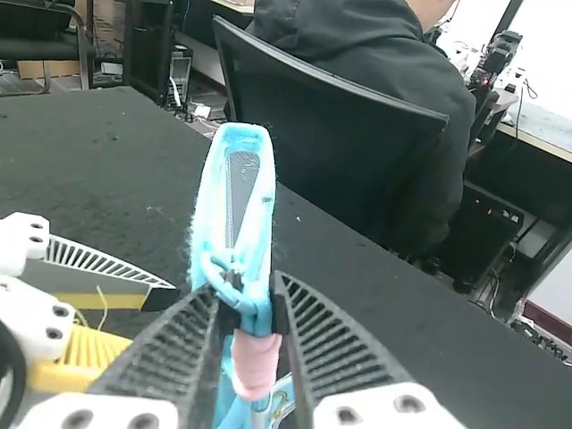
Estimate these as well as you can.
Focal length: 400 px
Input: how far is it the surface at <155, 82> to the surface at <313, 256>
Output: 1.846 meters
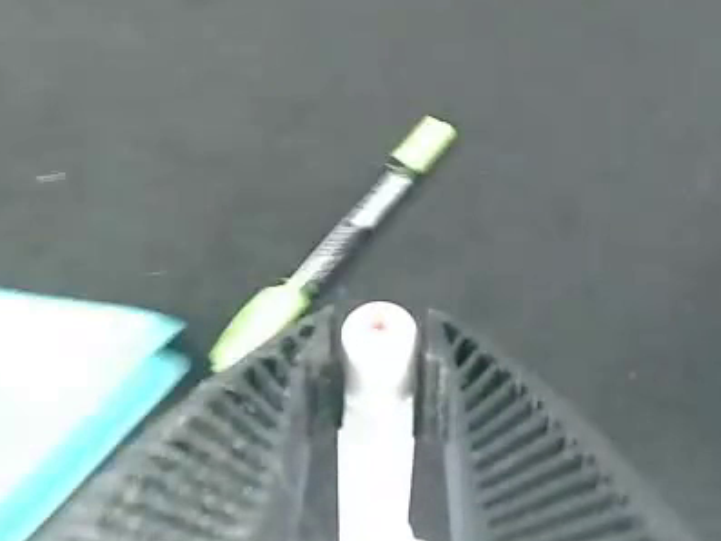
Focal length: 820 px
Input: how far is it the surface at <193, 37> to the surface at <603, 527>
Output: 0.326 meters
